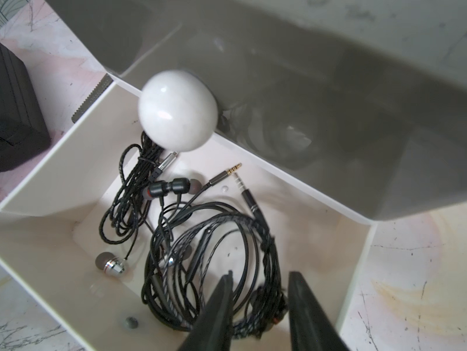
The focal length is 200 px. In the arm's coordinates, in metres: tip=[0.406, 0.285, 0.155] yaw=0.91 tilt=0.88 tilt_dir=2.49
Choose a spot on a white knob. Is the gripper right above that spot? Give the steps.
White knob: at (177, 101)
Where the gripper would land: (260, 277)
Offset right in the picture ≈ -0.029 m
Offset up in the picture ≈ 0.055 m
Picture right, in the arm's axes = (cos(yaw), sin(yaw)) = (cos(0.91), sin(0.91)) = (0.614, 0.790)
Picture up, in the arm's axes = (-sin(yaw), cos(yaw)) = (-0.790, 0.614)
Move = offset right × picture right + offset up × picture up = -0.029 × (0.614, 0.790) + 0.055 × (-0.790, 0.614) = (-0.061, 0.011) m
Target = tip + move = (0.406, 0.285) + (-0.061, 0.011) = (0.345, 0.296) m
Length of the move = √((-0.061)² + 0.011²) = 0.062 m
Lined up (within 0.02 m)? 0.062 ≥ 0.02, so no
